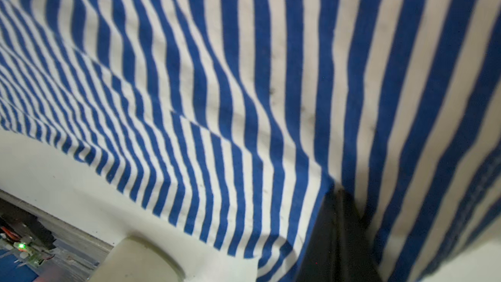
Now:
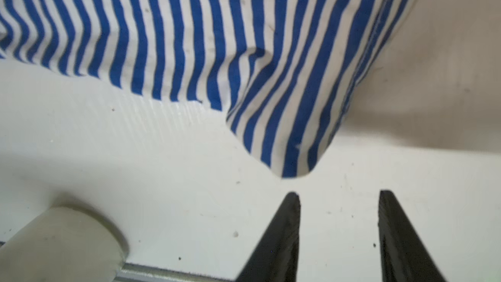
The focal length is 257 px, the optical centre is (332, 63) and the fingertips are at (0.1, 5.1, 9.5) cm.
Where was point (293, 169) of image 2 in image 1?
out of view
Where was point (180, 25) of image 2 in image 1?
[227, 203]
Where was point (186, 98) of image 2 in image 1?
[227, 253]
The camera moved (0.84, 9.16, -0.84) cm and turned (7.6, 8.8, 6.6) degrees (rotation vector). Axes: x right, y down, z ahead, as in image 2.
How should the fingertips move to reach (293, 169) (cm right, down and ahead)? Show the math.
Match in image 1: out of view, so can't triangulate
Depth by eye ~ 8.8 cm
Right of the camera ~ -1.3 cm
Down from the camera ~ 3.4 cm
From the fingertips = (right, down, depth) - fingertips = (-1.3, 3.4, 8.8) - (0.1, 5.1, 9.5) = (-1.4, -1.7, -0.7) cm
Between the fingers? maybe
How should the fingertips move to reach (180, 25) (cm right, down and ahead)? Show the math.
Match in image 1: (227, 203)
Lens distortion: small
Corrected for the turn = (227, 203) rotated by (-7.6, -8.8, -6.6) degrees = (187, 281)
Shift in y = 281 - 25 = 256 px
Pixels from centre = 281 - 63 = 218 px
Depth = (focal length * move down - pixels from centre * move ahead) / shift = (257 * 9.16 - 218 * (-0.84)) / 256 = (2354.12 - (-183.12)) / 256 = 2537.24 / 256 = 9.9 cm
Right of the camera = (x - centre x) * depth / focal length = (180 - 332) * 9.9 / 257 = -5.9 cm
Down from the camera = (y - centre y) * depth / focal length = (25 - 63) * 9.9 / 257 = -1.5 cm
From the fingertips = (right, down, depth) - fingertips = (-5.9, -1.5, 9.9) - (0.1, 5.1, 9.5) = (-6.0, -6.6, 0.4) cm
Between the fingers? no
